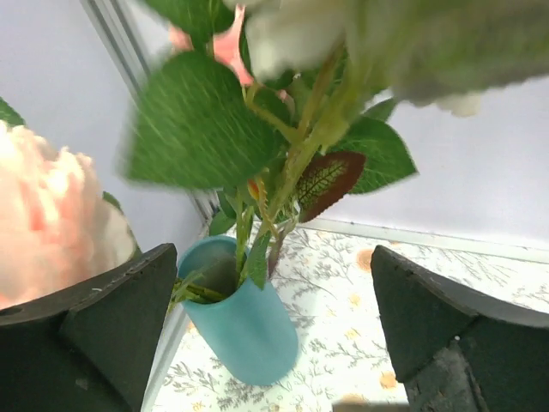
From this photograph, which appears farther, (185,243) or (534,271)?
(185,243)

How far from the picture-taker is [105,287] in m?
0.094

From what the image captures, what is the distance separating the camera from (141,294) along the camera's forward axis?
112mm

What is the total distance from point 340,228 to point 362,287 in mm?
105

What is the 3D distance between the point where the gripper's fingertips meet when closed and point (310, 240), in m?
0.395

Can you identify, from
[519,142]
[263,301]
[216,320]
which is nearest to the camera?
[216,320]

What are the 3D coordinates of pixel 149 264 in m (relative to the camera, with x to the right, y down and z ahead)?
(-0.045, 0.020, 0.118)

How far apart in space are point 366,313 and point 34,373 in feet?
1.438

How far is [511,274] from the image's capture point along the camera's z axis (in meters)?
0.455

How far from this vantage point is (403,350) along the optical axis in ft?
0.363

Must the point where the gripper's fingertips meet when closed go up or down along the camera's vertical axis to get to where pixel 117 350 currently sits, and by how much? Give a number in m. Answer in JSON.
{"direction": "down", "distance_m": 0.021}

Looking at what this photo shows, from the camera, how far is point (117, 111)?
0.397 meters

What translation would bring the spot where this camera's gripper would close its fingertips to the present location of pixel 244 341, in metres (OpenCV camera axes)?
(-0.027, 0.105, 0.165)

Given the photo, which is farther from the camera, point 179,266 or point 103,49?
point 103,49

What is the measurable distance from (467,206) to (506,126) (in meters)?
0.133

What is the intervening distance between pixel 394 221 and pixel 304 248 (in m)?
0.145

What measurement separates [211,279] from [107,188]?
20.7 centimetres

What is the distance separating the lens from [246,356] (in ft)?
1.111

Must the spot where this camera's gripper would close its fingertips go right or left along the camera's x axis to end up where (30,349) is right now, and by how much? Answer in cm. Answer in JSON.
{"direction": "left", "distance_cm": 4.4}

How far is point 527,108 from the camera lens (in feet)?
1.054

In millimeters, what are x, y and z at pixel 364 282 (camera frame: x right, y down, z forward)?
(128, 106, 480)

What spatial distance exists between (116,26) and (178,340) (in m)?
0.402

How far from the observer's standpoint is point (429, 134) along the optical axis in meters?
0.376

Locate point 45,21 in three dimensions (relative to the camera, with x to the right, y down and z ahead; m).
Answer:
(-0.210, -0.171, 0.302)

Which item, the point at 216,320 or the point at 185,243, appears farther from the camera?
the point at 185,243

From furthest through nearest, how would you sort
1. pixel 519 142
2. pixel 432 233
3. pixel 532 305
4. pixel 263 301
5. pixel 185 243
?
pixel 185 243 > pixel 432 233 > pixel 532 305 > pixel 519 142 > pixel 263 301

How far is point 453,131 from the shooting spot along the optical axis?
1.196ft
